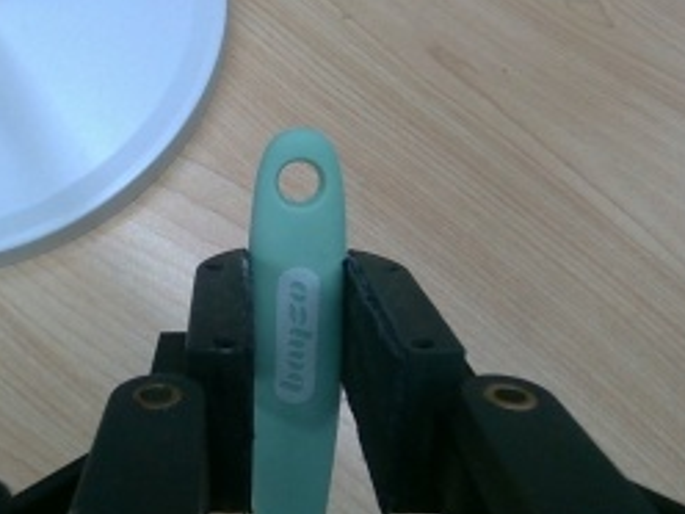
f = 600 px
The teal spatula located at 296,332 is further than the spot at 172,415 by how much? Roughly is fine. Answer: 4 cm
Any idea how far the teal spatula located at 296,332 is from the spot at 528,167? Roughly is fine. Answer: 16 cm
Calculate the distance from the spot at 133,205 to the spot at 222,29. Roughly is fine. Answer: 7 cm
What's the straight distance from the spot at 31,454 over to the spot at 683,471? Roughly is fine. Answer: 21 cm
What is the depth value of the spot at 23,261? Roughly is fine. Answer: 19 cm
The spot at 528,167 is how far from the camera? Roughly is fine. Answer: 23 cm
